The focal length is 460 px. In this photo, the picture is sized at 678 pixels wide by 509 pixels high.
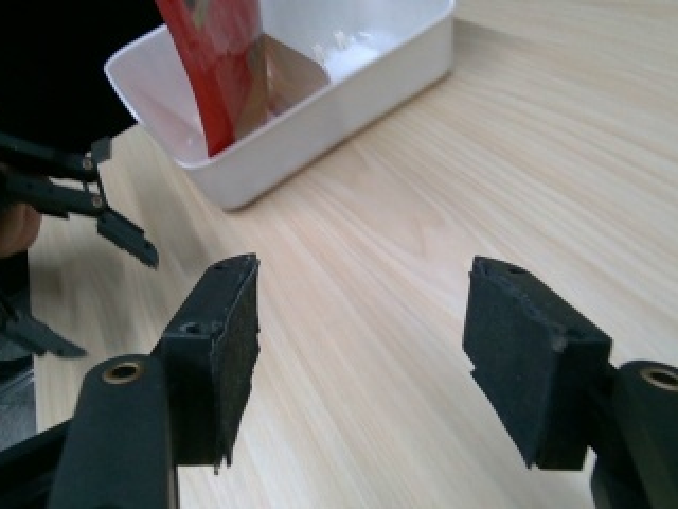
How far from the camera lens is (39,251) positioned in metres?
0.378

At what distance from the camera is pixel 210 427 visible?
2.82 inches

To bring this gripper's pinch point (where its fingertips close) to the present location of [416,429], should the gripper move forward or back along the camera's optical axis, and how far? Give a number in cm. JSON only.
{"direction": "forward", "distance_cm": 8.6}

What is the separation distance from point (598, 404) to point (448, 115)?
0.942 ft

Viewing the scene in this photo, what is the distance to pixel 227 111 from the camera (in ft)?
0.913

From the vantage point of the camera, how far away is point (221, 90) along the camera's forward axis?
0.266 meters

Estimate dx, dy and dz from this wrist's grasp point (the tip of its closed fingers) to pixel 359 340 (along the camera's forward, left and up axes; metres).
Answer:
(0.121, -0.007, -0.037)

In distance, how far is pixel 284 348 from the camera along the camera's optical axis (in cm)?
24.4

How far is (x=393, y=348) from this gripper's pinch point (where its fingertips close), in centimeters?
12.2

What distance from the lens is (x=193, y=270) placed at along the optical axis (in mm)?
304

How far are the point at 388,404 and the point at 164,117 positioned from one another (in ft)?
0.971

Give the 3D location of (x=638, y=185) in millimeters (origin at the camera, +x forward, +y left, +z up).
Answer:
(244, -155, 36)

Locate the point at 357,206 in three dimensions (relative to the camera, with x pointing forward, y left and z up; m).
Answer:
(0.296, -0.011, 0.031)

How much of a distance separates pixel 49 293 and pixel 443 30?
1.128 ft

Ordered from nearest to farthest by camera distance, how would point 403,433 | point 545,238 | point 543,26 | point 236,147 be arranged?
point 403,433 < point 545,238 < point 236,147 < point 543,26

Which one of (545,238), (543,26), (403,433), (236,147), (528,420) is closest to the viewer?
(528,420)

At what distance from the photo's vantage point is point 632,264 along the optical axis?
218mm

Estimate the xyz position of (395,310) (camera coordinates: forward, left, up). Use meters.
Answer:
(0.239, -0.029, -0.029)

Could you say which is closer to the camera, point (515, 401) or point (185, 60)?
point (515, 401)

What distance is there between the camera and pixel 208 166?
291mm

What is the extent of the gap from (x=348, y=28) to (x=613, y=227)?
11.86 inches

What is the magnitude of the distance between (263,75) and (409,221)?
0.537ft

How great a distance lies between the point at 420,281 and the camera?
246 millimetres

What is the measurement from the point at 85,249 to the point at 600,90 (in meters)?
0.387

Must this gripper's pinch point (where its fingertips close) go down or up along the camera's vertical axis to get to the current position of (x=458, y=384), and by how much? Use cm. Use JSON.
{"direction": "down", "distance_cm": 5.1}

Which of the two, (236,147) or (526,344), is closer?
(526,344)

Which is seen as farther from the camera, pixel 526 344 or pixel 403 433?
pixel 403 433
